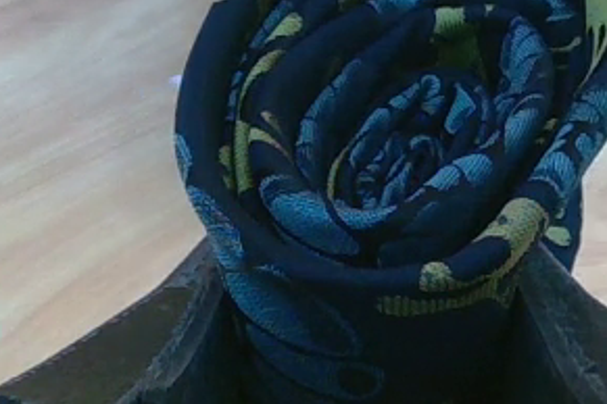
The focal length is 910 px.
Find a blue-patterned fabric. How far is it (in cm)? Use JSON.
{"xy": [416, 63], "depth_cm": 13.6}
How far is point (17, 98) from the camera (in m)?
0.178
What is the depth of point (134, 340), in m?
0.093
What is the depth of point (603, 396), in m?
0.079
